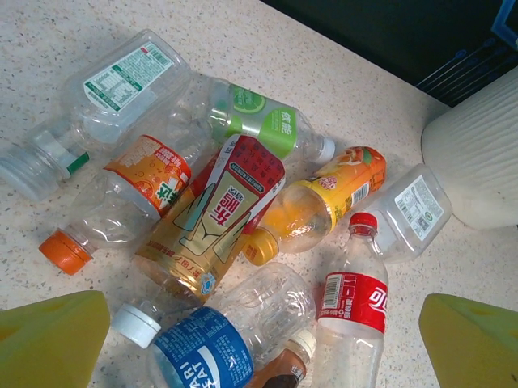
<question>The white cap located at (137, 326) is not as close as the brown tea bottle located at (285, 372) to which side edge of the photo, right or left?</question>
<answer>right</answer>
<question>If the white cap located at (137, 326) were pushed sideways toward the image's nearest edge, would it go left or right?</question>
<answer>left</answer>
